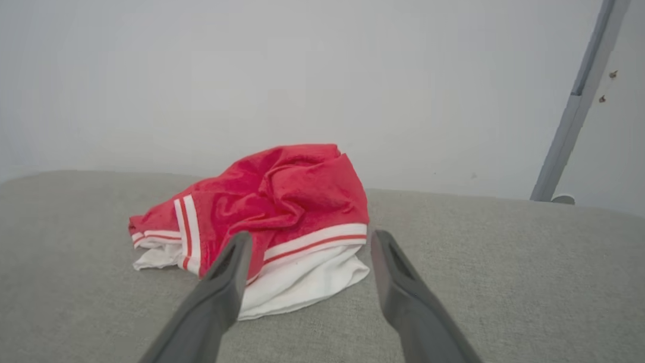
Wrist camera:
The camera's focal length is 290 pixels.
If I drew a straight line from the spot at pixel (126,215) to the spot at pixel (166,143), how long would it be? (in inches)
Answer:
11.5
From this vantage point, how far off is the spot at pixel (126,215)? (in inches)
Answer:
13.9
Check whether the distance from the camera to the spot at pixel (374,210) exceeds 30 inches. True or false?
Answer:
false
